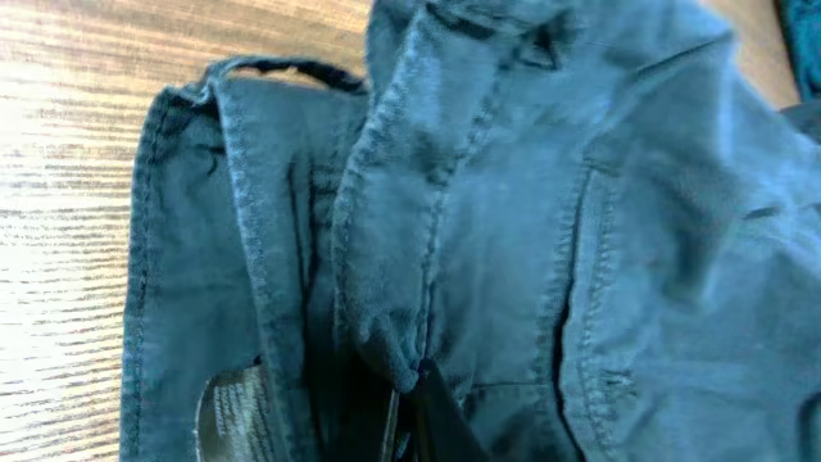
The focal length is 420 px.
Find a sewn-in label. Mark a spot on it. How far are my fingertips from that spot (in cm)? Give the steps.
Where the fingertips would meet: pixel (407, 380), depth ≈ 9.5 cm
Sewn-in label: pixel (230, 410), depth ≈ 10.0 cm
Ahead = object depth − fingertip depth = 10.0 − 9.5 = 0.5 cm
Right of the fingertips ≈ -4.3 cm
Down from the fingertips ≈ 0.9 cm
Straight-line distance = √(ahead² + right² + down²) = √(0.5² + (-4.3)² + 0.9²) = 4.4 cm
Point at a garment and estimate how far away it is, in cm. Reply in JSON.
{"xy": [515, 193], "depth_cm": 15.4}
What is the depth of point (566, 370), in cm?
15.1
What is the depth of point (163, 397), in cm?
9.5
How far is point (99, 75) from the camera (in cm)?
10.2
